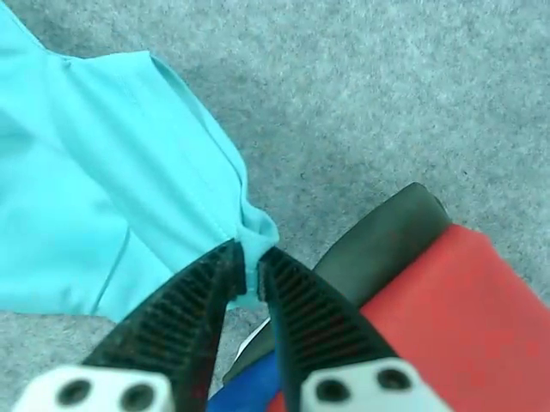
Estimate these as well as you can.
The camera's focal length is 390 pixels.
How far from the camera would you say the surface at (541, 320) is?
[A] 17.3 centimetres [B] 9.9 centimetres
[A]
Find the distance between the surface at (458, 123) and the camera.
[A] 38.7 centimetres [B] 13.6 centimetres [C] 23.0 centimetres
[C]
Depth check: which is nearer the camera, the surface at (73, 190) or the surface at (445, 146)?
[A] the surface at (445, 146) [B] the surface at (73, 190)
[B]
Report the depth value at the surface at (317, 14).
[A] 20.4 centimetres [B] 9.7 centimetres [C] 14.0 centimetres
[A]
